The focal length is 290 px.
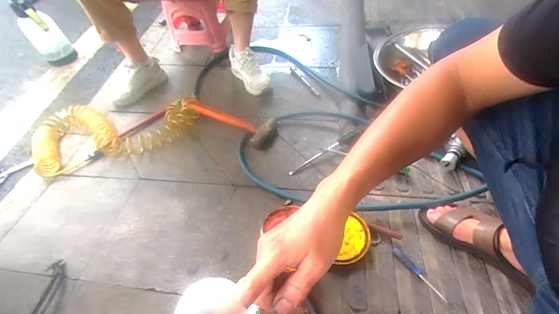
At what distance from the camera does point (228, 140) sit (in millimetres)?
901

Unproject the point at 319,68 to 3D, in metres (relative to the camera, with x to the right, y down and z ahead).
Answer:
(0.156, -0.342, 1.115)

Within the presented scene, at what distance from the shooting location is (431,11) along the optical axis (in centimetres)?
122.3

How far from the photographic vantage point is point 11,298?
66.2 centimetres

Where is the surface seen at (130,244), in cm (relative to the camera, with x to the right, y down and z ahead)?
(-36.5, 21.5, 70.6)

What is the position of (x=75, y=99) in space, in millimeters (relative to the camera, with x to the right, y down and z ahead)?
(-821, -232, 1155)

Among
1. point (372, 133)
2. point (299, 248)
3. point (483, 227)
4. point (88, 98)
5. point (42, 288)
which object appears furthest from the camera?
point (88, 98)

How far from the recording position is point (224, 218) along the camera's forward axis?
74.1cm

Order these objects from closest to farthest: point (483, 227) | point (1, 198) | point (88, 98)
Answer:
point (483, 227) → point (1, 198) → point (88, 98)

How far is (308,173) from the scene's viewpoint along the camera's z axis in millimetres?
805

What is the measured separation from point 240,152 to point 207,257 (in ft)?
1.080

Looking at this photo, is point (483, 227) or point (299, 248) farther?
point (483, 227)

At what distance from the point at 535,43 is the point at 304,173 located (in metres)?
0.589

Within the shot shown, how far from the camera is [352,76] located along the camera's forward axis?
42.33 inches

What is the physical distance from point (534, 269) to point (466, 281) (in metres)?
0.206

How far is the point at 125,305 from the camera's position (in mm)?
620

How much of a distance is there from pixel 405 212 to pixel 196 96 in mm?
804

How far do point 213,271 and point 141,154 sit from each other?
0.474 metres

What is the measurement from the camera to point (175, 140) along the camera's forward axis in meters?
0.927

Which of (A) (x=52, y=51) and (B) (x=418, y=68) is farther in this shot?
(A) (x=52, y=51)

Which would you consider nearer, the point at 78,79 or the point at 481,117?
the point at 481,117

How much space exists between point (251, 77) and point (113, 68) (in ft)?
2.243

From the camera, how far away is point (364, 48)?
1.052 meters
